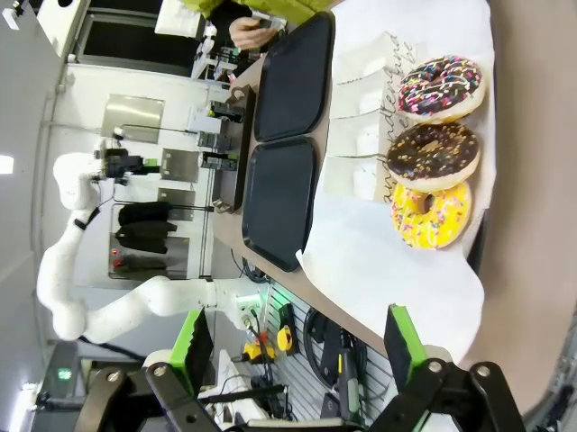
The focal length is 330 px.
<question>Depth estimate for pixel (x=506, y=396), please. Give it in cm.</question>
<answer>7.5 cm</answer>
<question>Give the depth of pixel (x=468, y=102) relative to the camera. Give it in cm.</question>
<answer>24.6 cm</answer>
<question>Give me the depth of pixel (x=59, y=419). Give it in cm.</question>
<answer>176.5 cm</answer>
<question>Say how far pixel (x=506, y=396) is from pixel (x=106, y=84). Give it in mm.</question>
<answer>4078 mm</answer>
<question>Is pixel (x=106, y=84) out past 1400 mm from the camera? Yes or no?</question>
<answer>yes</answer>
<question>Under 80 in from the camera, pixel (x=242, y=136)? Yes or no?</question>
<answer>yes</answer>
